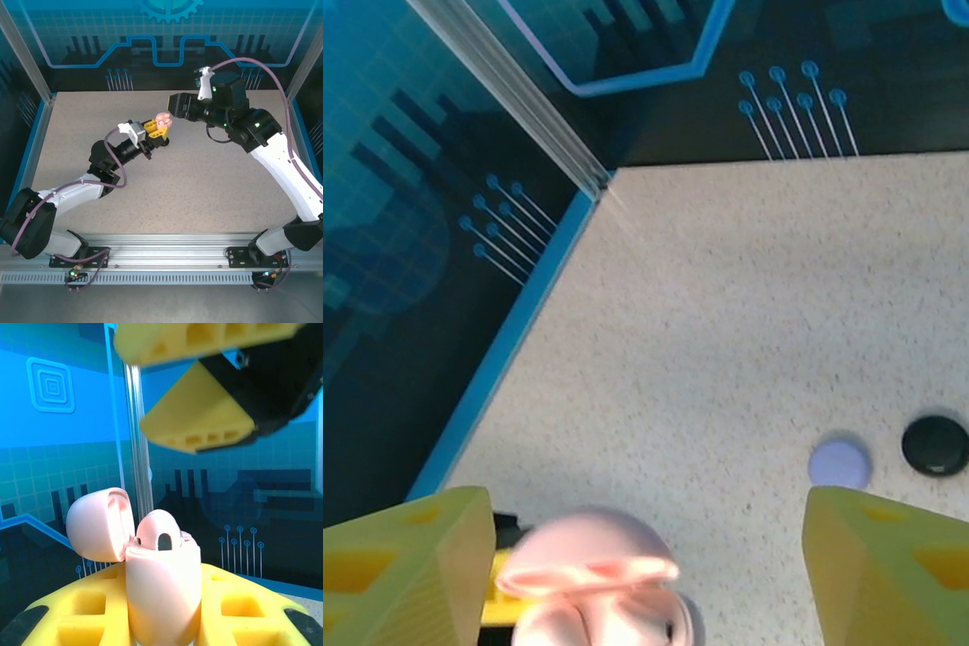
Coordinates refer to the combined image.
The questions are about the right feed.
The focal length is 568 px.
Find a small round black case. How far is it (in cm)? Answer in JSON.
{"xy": [936, 444], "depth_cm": 42.9}
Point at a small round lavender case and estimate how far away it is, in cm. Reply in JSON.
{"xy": [840, 461], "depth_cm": 46.1}
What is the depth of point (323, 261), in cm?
65.5
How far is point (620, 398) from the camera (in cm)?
64.3
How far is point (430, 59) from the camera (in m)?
0.72
